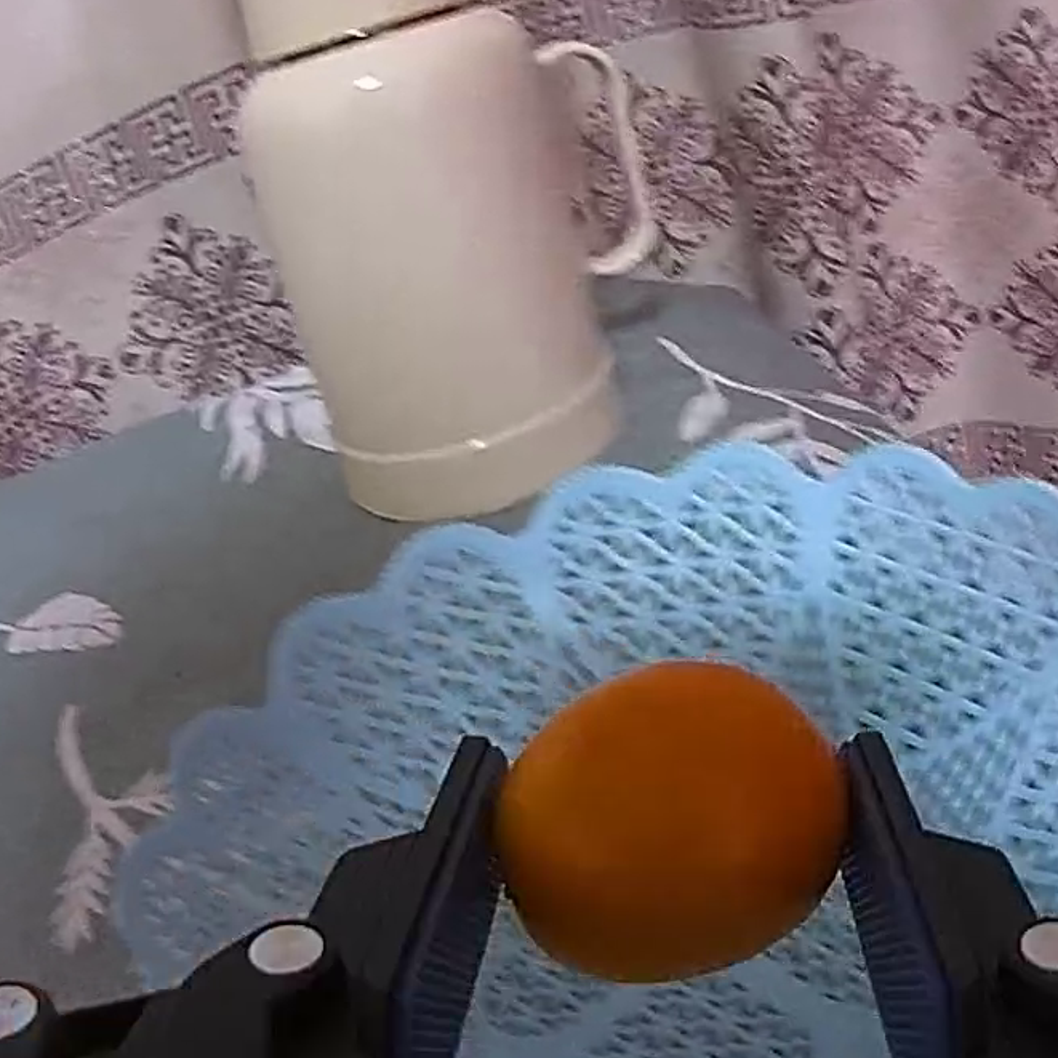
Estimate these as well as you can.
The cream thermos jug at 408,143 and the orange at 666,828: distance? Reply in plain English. distance from the cream thermos jug at 408,143 to the orange at 666,828 is roughly 28.3 centimetres
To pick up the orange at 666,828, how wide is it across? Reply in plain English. The physical width of the orange at 666,828 comes out to 4.0 centimetres.
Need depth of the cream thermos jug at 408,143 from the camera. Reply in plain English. Looking through the camera, the cream thermos jug at 408,143 is about 31.6 centimetres away.
